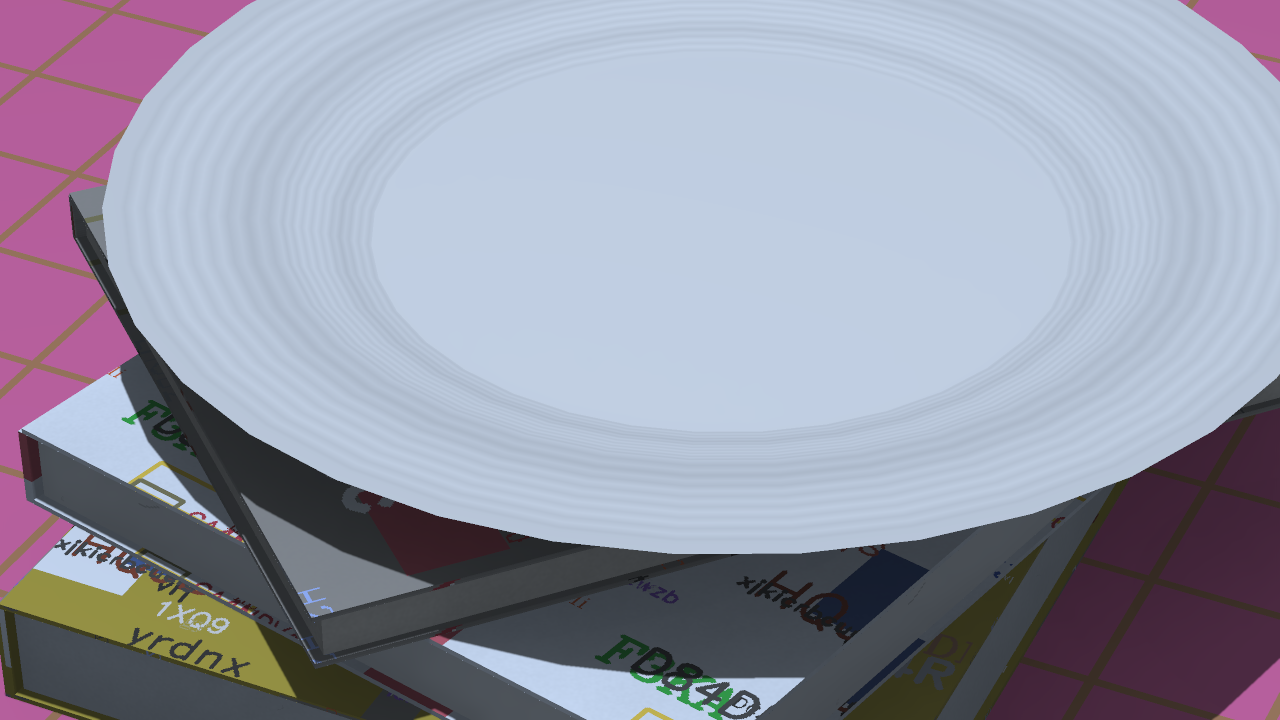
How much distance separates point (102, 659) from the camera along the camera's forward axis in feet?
2.00

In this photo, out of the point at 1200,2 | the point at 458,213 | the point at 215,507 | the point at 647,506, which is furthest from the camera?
the point at 1200,2

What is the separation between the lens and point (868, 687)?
0.59m

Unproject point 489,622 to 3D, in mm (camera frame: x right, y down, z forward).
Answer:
(-24, 42, 580)

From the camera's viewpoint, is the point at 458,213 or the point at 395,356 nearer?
the point at 395,356

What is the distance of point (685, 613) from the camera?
1.908 feet

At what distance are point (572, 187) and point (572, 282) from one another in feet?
0.10

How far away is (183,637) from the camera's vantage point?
60.2cm

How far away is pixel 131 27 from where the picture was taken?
81.0 cm

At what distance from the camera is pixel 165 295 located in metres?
0.61

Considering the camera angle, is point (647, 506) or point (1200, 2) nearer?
point (647, 506)

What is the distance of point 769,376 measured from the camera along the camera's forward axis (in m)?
0.61

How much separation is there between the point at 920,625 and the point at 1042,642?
0.137 feet

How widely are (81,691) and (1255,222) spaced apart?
0.715ft

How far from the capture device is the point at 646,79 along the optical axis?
2.268 ft

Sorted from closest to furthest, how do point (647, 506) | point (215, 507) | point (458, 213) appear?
point (647, 506) → point (215, 507) → point (458, 213)

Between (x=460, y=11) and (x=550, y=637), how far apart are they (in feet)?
0.55

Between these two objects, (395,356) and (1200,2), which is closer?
(395,356)

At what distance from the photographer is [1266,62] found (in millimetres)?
797

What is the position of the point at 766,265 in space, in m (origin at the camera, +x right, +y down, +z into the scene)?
(0.022, -0.017, 0.638)

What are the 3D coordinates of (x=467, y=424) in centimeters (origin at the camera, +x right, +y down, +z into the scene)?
(-2.8, 1.0, 58.9)

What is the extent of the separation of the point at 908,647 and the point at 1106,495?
8.1 cm

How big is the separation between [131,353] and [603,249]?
0.11 metres
